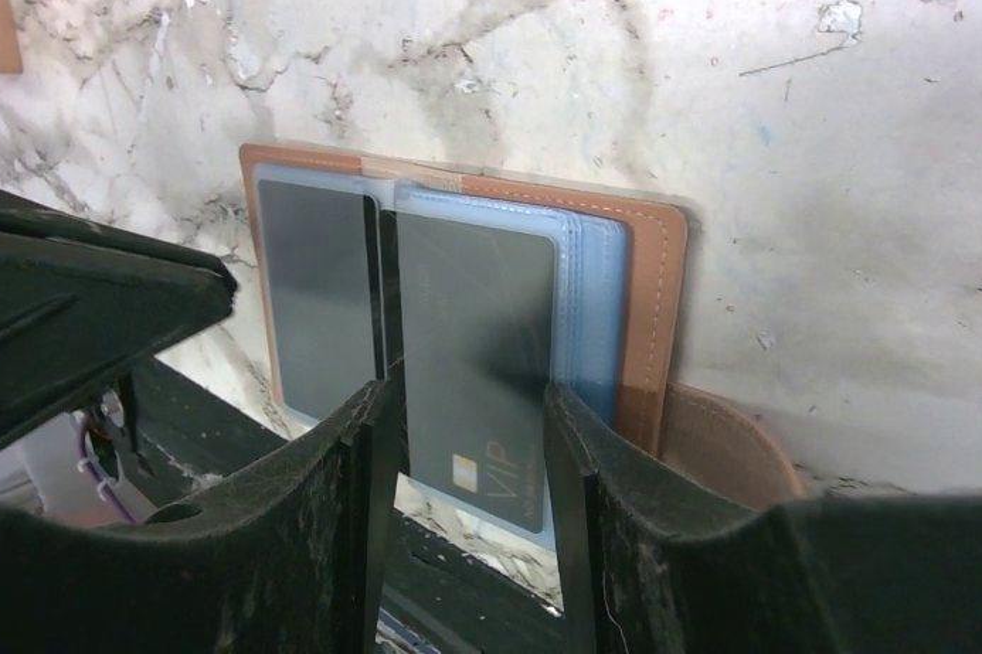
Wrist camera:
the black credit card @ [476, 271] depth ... 0.158 metres.
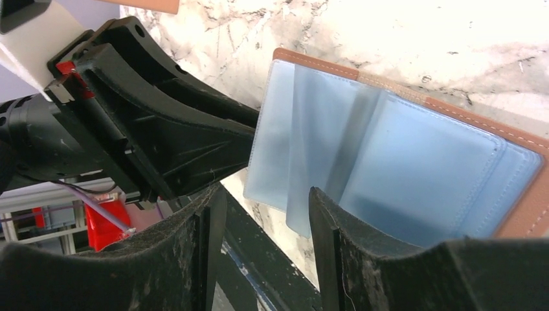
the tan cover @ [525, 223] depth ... 0.100 metres.
